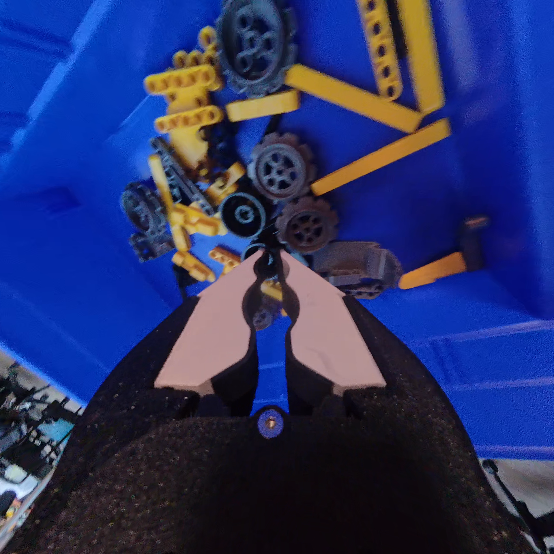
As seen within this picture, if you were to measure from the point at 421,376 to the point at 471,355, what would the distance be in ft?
0.251

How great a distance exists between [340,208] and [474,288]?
9.4 centimetres

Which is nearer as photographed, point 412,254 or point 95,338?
point 412,254

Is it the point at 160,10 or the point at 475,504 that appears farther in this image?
the point at 160,10

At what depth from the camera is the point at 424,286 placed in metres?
0.159

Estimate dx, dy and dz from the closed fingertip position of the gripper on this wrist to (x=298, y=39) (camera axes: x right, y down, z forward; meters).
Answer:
(0.010, -0.100, -0.041)

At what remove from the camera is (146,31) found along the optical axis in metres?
0.101

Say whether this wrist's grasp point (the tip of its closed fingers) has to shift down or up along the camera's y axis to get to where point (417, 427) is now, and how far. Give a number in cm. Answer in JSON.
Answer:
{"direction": "down", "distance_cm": 5.0}

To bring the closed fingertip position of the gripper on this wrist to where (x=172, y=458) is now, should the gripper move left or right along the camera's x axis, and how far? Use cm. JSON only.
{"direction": "left", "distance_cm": 2.1}

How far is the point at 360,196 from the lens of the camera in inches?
5.68

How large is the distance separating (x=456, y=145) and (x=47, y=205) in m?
0.278

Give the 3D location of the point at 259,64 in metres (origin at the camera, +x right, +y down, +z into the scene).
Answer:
(-0.009, -0.107, 0.116)

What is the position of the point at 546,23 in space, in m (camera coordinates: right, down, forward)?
(0.075, -0.071, 0.065)

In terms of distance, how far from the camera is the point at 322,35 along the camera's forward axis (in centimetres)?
11.0

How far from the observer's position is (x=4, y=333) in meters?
0.149

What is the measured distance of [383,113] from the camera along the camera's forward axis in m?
0.115

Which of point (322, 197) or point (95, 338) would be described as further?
point (95, 338)

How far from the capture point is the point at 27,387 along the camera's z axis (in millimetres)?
2634

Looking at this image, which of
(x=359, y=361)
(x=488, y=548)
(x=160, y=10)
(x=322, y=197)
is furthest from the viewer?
(x=322, y=197)

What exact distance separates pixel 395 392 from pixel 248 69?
150 millimetres

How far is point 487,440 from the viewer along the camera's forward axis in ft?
0.316

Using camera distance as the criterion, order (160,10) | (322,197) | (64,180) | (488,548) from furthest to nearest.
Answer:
(64,180)
(322,197)
(160,10)
(488,548)

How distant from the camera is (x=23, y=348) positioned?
0.154m

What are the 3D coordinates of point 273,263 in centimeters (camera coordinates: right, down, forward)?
(-0.3, -0.9, 15.5)

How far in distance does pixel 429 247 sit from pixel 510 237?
0.146ft

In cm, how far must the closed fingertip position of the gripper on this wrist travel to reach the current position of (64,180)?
18.2

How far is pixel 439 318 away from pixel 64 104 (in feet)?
0.759
